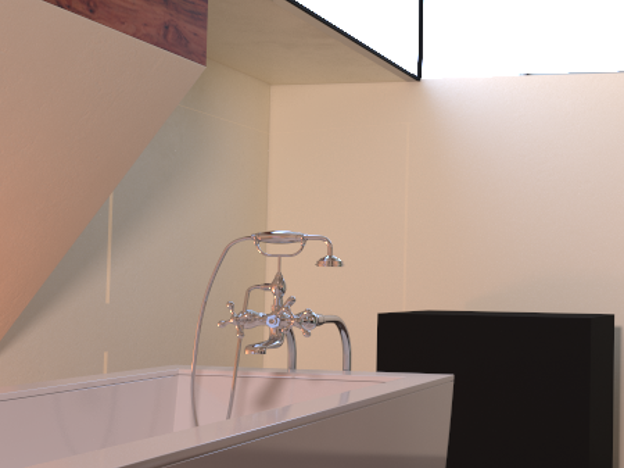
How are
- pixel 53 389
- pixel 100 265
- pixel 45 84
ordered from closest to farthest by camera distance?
pixel 53 389 → pixel 45 84 → pixel 100 265

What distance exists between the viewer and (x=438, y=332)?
490 cm

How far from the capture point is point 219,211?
5854mm

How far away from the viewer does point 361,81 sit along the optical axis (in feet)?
20.4

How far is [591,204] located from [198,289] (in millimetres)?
1896

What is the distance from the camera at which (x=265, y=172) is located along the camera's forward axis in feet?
20.9

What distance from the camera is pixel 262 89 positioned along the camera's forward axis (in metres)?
6.34

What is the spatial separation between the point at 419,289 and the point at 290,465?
4019mm

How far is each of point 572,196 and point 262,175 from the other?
158 centimetres

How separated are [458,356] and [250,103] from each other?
1953mm

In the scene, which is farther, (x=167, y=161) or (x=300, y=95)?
(x=300, y=95)

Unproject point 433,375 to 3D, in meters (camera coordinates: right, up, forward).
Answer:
(0.31, -0.36, 3.14)

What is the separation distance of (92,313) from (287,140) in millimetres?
1903

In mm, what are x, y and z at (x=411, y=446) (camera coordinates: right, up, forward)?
(228, -488, 2818)

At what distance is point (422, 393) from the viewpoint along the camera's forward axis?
2.89m

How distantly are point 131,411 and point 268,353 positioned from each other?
3318mm

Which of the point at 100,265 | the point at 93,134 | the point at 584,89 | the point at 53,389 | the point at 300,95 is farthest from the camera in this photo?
the point at 300,95

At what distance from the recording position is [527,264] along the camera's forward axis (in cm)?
590

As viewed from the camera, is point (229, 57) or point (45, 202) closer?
point (45, 202)

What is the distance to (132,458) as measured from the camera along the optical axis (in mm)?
1633

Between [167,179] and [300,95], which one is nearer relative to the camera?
[167,179]

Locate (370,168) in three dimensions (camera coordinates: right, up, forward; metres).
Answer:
(0.30, 0.33, 6.21)

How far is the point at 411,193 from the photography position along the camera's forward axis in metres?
6.13
